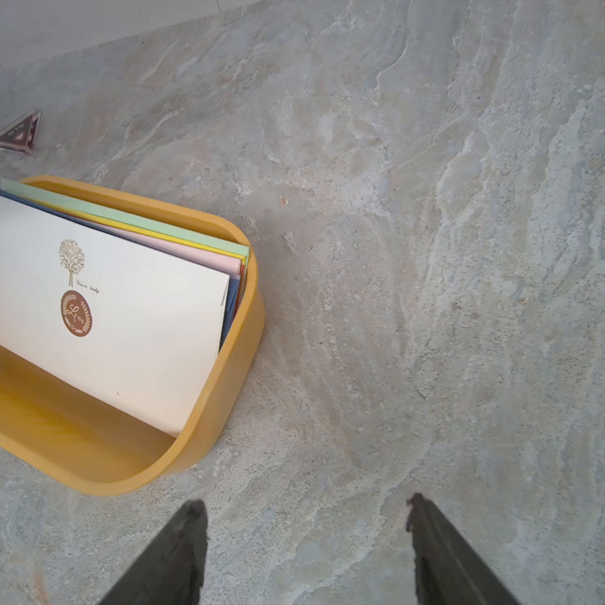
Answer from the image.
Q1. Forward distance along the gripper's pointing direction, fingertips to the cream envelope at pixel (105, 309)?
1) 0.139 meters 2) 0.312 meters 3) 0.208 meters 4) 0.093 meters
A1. 1

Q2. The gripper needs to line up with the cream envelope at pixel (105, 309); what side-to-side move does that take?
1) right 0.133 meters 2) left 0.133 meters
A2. 2

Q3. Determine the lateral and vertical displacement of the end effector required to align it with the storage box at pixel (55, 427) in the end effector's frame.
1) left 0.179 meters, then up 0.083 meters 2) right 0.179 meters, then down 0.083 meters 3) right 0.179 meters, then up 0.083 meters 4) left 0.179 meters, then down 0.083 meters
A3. 4

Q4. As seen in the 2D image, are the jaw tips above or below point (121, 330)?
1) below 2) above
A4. 1

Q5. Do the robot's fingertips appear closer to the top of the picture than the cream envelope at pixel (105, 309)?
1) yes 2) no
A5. 2

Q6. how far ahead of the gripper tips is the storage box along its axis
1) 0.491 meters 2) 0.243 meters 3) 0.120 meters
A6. 3

